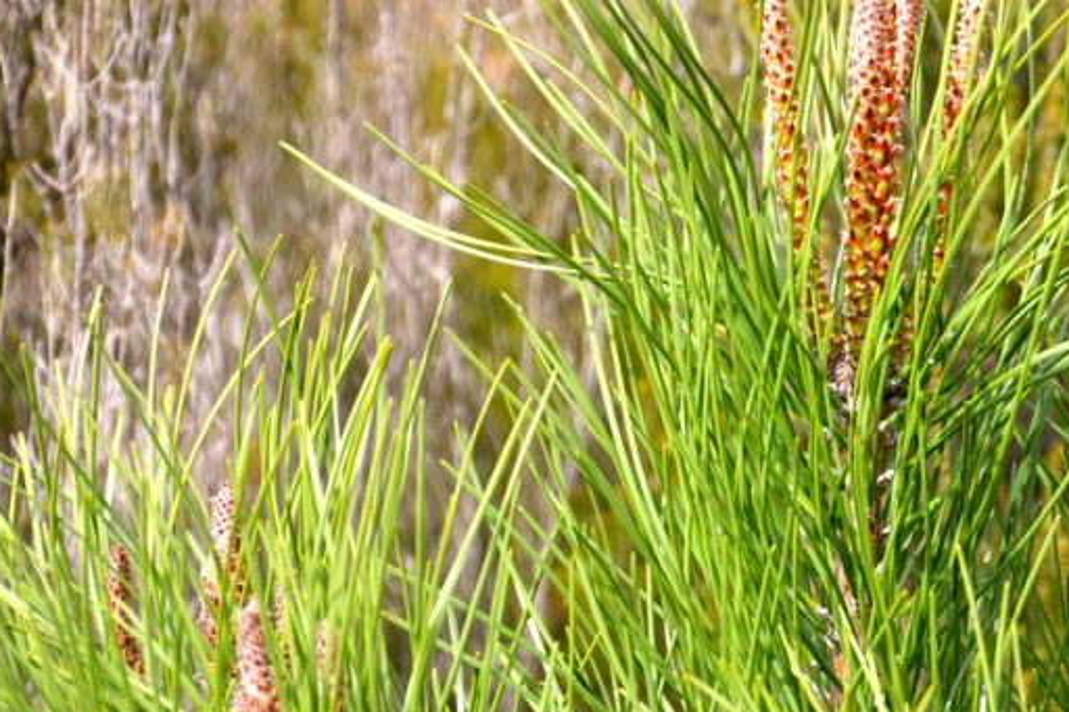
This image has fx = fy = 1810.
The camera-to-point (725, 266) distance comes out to 51 centimetres.
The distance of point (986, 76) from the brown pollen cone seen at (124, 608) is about 29 centimetres.
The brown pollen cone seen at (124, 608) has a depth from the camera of 52 centimetres.
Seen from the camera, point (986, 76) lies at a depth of 50 centimetres.
